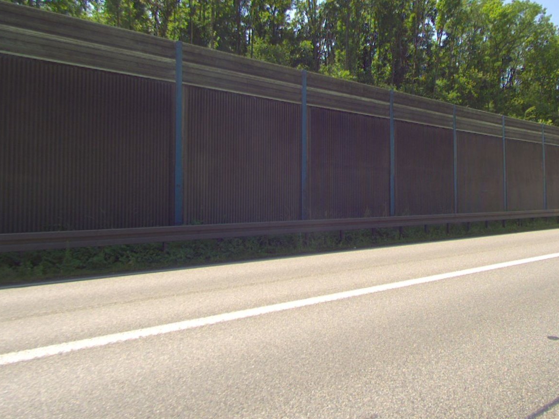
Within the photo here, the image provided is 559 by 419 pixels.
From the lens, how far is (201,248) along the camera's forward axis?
11.0 meters

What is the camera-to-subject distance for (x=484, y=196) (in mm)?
20083

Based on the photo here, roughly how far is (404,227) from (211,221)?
23.1 feet

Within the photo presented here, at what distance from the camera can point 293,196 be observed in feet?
45.6

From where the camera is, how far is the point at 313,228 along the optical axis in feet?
41.3

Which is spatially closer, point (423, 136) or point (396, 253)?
point (396, 253)

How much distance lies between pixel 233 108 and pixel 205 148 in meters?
1.37

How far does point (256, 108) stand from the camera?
1315cm

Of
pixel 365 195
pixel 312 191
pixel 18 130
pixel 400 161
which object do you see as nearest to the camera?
pixel 18 130

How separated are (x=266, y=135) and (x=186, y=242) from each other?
4041 millimetres

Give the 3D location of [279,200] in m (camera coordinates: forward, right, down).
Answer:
(13.65, 0.02, -0.26)

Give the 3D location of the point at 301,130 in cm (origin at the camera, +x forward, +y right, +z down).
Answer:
(1417, 67, -227)

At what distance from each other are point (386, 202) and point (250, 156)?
5.73 metres

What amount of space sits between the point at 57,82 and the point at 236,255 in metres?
5.15

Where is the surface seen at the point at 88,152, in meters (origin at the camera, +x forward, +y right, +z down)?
(10.61, -4.11, -1.20)

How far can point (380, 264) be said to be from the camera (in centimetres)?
972

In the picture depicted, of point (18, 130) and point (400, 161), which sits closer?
point (18, 130)

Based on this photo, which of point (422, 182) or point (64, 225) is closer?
point (64, 225)

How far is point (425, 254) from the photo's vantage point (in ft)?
36.7

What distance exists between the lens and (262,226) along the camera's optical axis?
458 inches

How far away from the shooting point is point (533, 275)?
329 inches

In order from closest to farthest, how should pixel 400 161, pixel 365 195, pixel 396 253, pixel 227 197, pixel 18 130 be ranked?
1. pixel 18 130
2. pixel 396 253
3. pixel 227 197
4. pixel 365 195
5. pixel 400 161

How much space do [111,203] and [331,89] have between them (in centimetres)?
756
